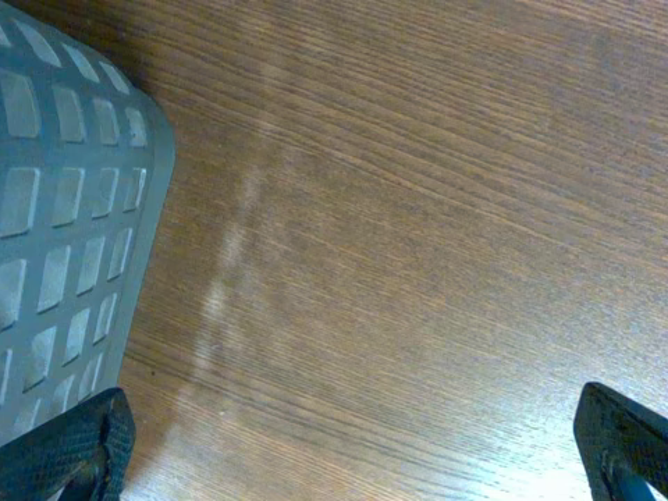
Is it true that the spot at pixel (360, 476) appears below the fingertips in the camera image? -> Yep.
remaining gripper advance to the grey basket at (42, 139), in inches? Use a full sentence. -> Depth-wise, along the approach, the grey basket at (42, 139) lies in front of the fingers by 3.3 in.
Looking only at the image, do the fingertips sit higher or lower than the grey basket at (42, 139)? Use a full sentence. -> In the image, the fingertips appear lower than the grey basket at (42, 139).
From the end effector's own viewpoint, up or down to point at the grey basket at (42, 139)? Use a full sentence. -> In the wrist camera frame, the gripper points at the grey basket at (42, 139) by going up.
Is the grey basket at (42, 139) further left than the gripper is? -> yep
